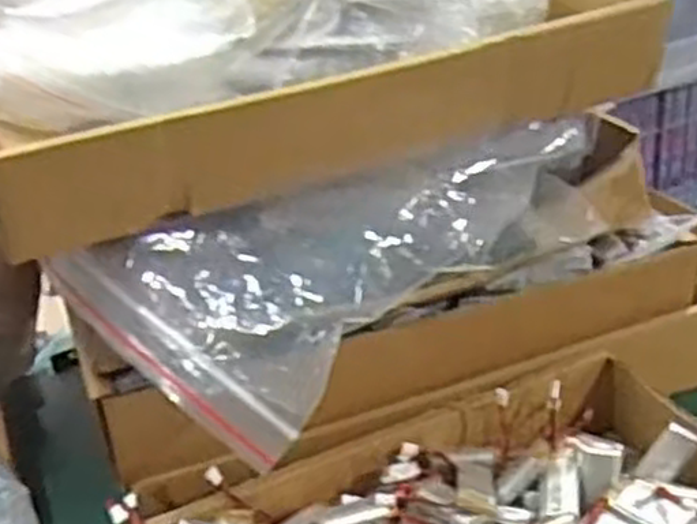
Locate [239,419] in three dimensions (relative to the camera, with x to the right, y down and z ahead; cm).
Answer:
(-4.9, 7.0, 42.4)

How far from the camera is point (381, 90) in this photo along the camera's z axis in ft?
1.589

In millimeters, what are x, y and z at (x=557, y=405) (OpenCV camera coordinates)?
(119, 82, 550)

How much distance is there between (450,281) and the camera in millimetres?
508

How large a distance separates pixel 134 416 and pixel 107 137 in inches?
6.29

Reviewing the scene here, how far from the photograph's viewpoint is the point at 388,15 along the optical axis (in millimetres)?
518

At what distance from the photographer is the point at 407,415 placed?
1.800ft

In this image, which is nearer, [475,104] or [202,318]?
[202,318]

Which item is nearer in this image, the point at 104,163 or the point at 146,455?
the point at 104,163

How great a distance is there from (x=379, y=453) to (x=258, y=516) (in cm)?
7.9

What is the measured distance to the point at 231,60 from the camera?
54.1 centimetres

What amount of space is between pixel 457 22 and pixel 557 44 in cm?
5.4

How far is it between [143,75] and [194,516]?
23.5 cm

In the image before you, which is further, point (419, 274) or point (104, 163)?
point (419, 274)

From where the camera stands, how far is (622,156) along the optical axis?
0.579 meters

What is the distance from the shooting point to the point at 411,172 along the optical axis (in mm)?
518

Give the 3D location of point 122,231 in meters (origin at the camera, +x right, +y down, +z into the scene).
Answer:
(-0.112, -0.015, 0.471)

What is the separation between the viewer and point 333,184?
508mm

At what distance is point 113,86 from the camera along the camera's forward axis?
20.18 inches

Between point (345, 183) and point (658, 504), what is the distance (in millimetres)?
228

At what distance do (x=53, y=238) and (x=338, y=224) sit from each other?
145 millimetres
